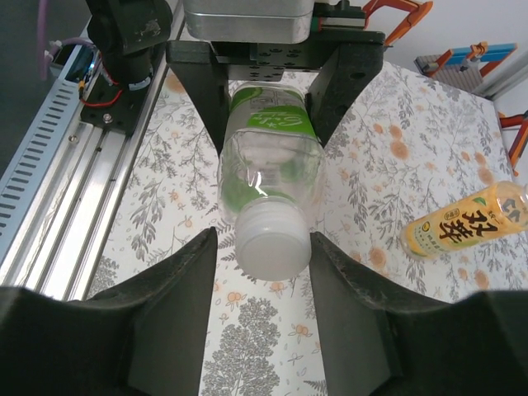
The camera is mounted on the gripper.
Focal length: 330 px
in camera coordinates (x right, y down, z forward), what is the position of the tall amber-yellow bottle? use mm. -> (262, 20, 372)
